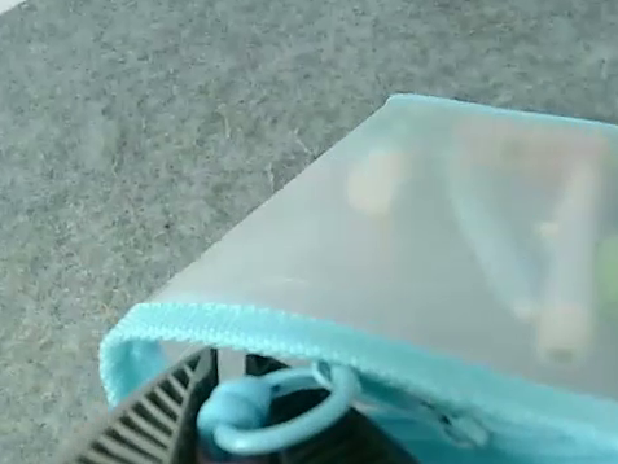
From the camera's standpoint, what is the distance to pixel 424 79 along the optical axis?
0.922 feet

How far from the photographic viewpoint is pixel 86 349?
265 mm

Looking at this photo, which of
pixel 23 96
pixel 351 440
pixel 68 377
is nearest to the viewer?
pixel 351 440

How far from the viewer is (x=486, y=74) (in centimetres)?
27.4

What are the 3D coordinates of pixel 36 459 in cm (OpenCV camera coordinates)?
(-12.0, 10.0, 24.8)

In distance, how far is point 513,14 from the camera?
0.284 meters

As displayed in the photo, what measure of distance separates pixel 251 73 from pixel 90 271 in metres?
0.131

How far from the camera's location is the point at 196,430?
10.3cm

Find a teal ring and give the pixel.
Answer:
(272,412)

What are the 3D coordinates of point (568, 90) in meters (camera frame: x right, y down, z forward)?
(0.111, -0.061, 0.262)

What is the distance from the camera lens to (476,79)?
274mm

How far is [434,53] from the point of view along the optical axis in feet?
0.941

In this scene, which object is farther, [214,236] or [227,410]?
[214,236]

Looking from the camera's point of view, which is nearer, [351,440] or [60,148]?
[351,440]

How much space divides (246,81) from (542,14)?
0.143 meters

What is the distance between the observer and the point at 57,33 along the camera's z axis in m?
0.359

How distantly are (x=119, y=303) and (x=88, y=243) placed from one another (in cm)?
3.9

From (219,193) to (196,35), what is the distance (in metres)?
0.106
